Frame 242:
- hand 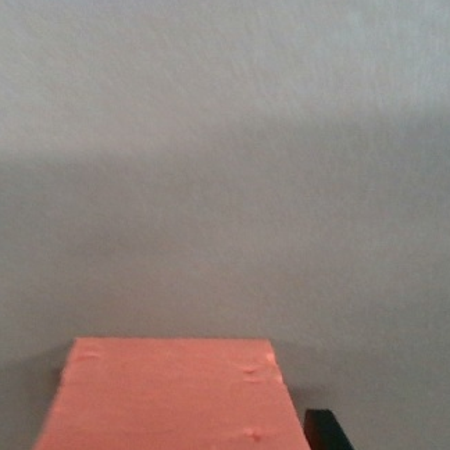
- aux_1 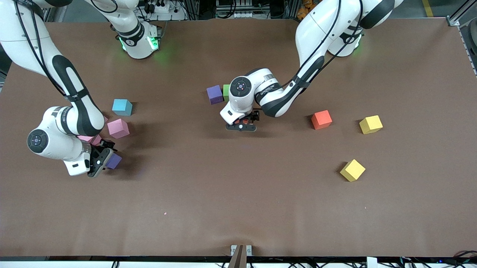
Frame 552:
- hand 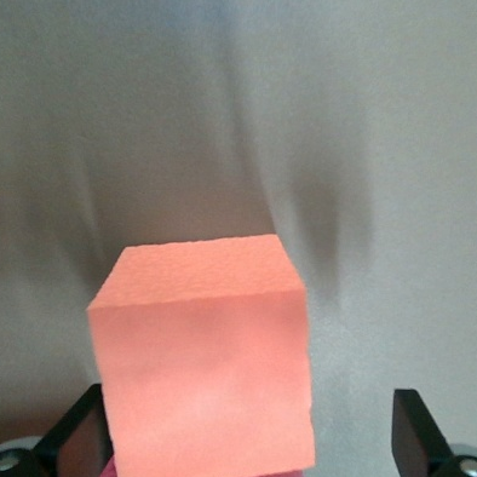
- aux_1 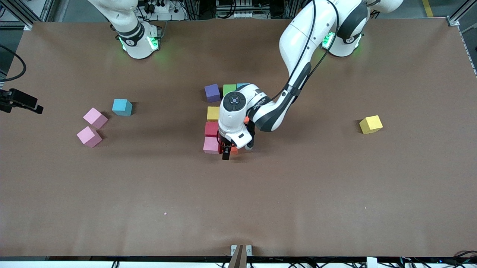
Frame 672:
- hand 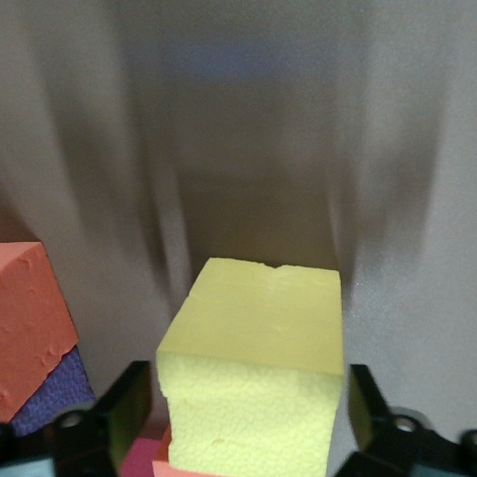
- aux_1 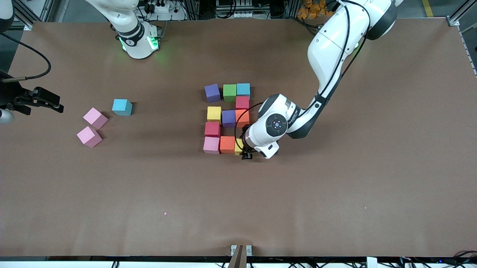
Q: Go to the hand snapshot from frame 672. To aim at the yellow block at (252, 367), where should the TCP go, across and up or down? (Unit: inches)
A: Right 0.2 in, up 1.2 in
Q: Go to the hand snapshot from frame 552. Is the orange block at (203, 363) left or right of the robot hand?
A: Left
